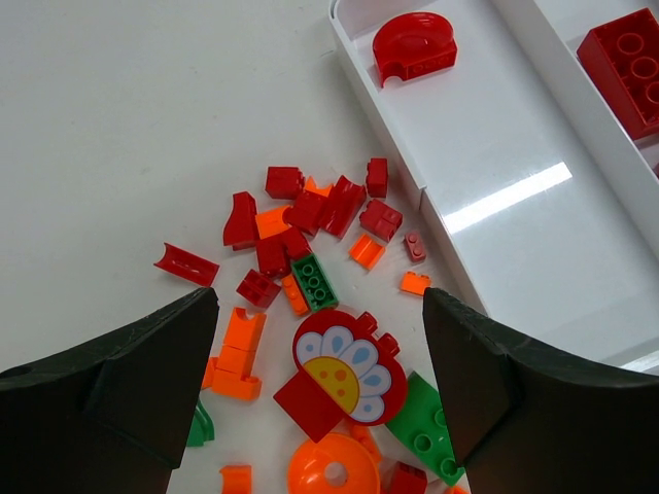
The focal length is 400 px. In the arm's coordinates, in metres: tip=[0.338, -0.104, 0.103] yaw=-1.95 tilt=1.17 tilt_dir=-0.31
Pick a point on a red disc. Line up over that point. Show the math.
Red disc: at (346, 373)
Going straight down, the gripper lands at: (338, 313)
Error right in the image: about 0.003 m
Error up in the image: about -0.028 m
Image right, in the arm's axes = (cos(yaw), sin(yaw)) = (cos(-1.95), sin(-1.95)) = (-0.370, -0.929)
Image up, in the arm's axes = (-sin(yaw), cos(yaw)) = (0.929, -0.370)
Move = error right * image right + error up * image up = 0.003 * (-0.370, -0.929) + (-0.028) * (0.929, -0.370) = (-0.027, 0.008) m
Target = tip + move = (0.338, -0.104) + (-0.027, 0.008) = (0.311, -0.096) m
Length of the move = sqrt((-0.027)^2 + 0.008^2) = 0.028 m
Lined up to begin with (within 0.02 m)? 0.028 >= 0.02, so no
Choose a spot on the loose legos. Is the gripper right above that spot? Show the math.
Loose legos: at (308, 232)
Going straight down, the gripper lands at: (338, 313)
Error right in the image: about -0.022 m
Error up in the image: about 0.053 m
Image right, in the arm's axes = (cos(yaw), sin(yaw)) = (cos(-1.95), sin(-1.95)) = (-0.370, -0.929)
Image up, in the arm's axes = (-sin(yaw), cos(yaw)) = (0.929, -0.370)
Move = error right * image right + error up * image up = -0.022 * (-0.370, -0.929) + 0.053 * (0.929, -0.370) = (0.057, 0.001) m
Target = tip + move = (0.338, -0.104) + (0.057, 0.001) = (0.395, -0.103) m
Length of the move = sqrt(0.057^2 + 0.001^2) = 0.057 m
Lined up (within 0.02 m)? 0.057 >= 0.02, so no
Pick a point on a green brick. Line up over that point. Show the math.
Green brick: at (314, 280)
Going straight down, the gripper lands at: (338, 313)
Error right in the image: about -0.019 m
Error up in the image: about 0.024 m
Image right, in the arm's axes = (cos(yaw), sin(yaw)) = (cos(-1.95), sin(-1.95)) = (-0.370, -0.929)
Image up, in the arm's axes = (-sin(yaw), cos(yaw)) = (0.929, -0.370)
Move = error right * image right + error up * image up = -0.019 * (-0.370, -0.929) + 0.024 * (0.929, -0.370) = (0.029, 0.009) m
Target = tip + move = (0.338, -0.104) + (0.029, 0.009) = (0.367, -0.095) m
Length of the move = sqrt(0.029^2 + 0.009^2) = 0.030 m
Lined up to begin with (within 0.02 m)? 0.030 >= 0.02, so no
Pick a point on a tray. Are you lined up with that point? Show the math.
Tray: at (411, 187)
Going straight down, the gripper lands at: (338, 313)
Error right in the image: about 0.039 m
Error up in the image: about 0.069 m
Image right, in the arm's axes = (cos(yaw), sin(yaw)) = (cos(-1.95), sin(-1.95)) = (-0.370, -0.929)
Image up, in the arm's axes = (-sin(yaw), cos(yaw)) = (0.929, -0.370)
Move = error right * image right + error up * image up = 0.039 * (-0.370, -0.929) + 0.069 * (0.929, -0.370) = (0.050, -0.062) m
Target = tip + move = (0.338, -0.104) + (0.050, -0.062) = (0.388, -0.166) m
Length of the move = sqrt(0.050^2 + (-0.062)^2) = 0.080 m
Lined up (within 0.02 m)? 0.080 >= 0.02, so no
